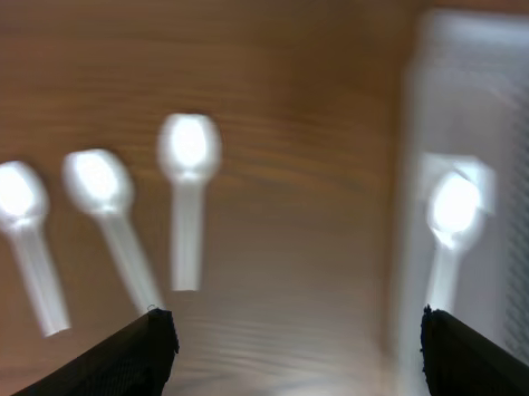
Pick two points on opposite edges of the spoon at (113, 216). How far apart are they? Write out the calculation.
True span: about 16.7 cm
Opposite edges: (83, 150), (153, 305)
Span in the image = sqrt((153 - 83)^2 + (305 - 150)^2) = 170 px
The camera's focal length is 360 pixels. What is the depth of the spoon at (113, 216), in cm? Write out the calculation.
Depth = focal length * true span / span in the image = 360 * 16.7 / 170 = 35.4 cm
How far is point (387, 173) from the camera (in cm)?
35.5
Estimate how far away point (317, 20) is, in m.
0.365
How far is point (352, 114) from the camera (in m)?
0.359
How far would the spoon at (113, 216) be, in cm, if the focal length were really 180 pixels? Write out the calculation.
Depth = focal length * true span / span in the image = 180 * 16.7 / 170 = 17.7 cm
